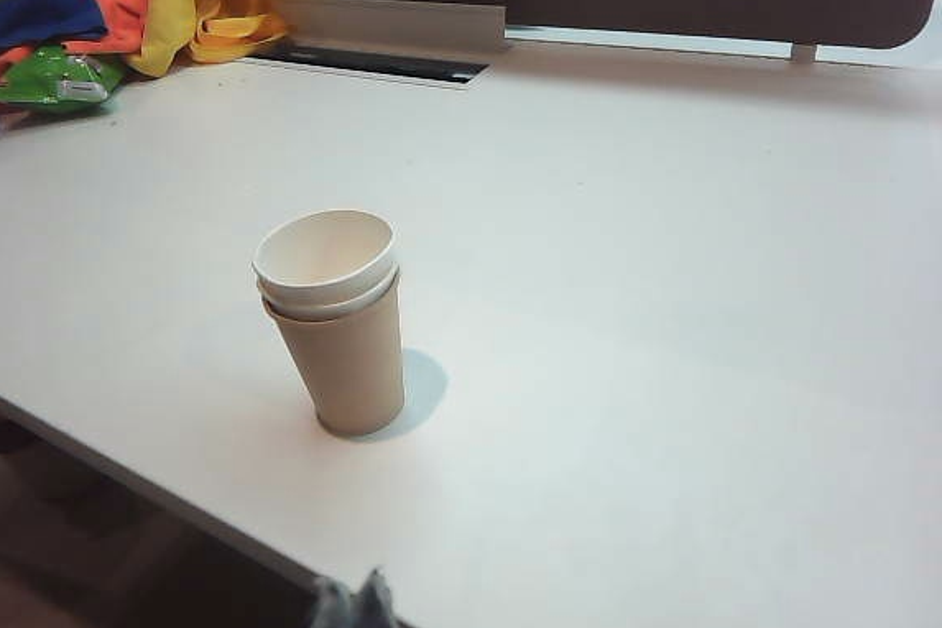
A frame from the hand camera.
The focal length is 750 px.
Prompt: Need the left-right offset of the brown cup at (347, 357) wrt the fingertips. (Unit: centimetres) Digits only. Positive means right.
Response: -3.7

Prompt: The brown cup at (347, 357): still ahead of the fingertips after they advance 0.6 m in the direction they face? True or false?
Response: false

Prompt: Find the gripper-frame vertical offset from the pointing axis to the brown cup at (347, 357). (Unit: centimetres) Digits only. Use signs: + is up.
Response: -15.1

